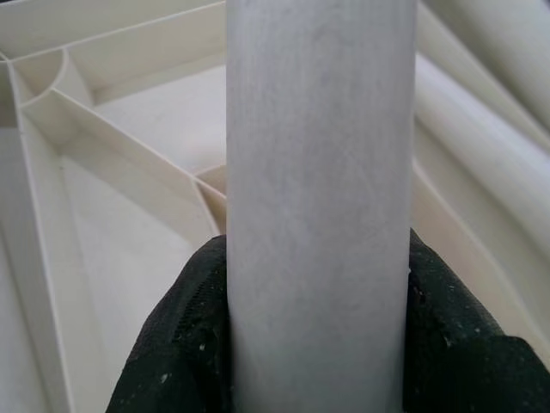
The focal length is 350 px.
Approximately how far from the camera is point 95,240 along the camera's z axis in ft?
0.52

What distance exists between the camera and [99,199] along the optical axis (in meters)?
0.17

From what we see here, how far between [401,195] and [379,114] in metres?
0.01

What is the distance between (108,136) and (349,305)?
15.5 cm

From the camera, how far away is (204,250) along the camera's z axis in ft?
0.25

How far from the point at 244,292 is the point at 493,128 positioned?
0.15m

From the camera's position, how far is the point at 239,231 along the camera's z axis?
0.06 meters

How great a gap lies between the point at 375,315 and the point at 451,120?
0.451ft

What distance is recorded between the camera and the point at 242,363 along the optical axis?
0.06 metres

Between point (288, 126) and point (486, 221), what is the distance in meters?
0.13

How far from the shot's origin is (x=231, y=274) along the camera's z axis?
64 millimetres

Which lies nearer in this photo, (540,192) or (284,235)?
(284,235)

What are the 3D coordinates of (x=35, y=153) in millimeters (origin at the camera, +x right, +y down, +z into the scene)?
(-110, -23, 159)

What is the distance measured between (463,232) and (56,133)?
19.7cm

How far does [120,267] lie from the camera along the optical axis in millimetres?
152

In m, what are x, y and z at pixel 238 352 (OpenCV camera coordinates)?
(-0.007, 0.027, 0.064)

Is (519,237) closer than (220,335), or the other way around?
(220,335)

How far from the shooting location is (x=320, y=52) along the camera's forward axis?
2.17 inches

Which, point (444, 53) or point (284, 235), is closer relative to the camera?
point (284, 235)

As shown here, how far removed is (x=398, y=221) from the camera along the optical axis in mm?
59

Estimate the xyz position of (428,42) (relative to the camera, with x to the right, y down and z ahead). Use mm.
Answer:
(79, -83, 178)
